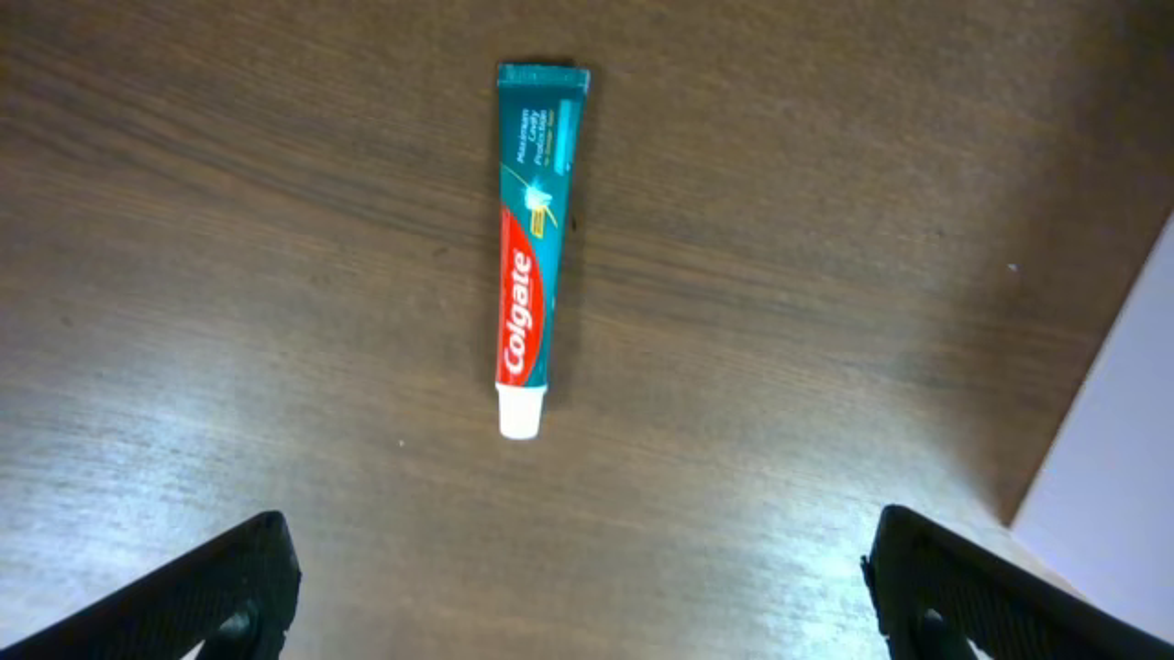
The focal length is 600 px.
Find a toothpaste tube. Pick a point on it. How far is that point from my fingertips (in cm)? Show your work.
Where the fingertips would meet: pixel (582, 542), depth: about 9.5 cm
Toothpaste tube: pixel (540, 90), depth: about 22.2 cm
Forward = object depth - fingertip depth = 22.2 - 9.5 = 12.7 cm
Right of the fingertips: about -1.7 cm
Down from the fingertips: about -12.4 cm
Straight-line distance = sqrt(forward^2 + right^2 + down^2) = sqrt(12.7^2 + (-1.7)^2 + (-12.4)^2) = 17.8 cm
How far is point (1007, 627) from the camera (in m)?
0.066
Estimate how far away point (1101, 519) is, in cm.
24.4
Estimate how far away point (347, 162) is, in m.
0.233
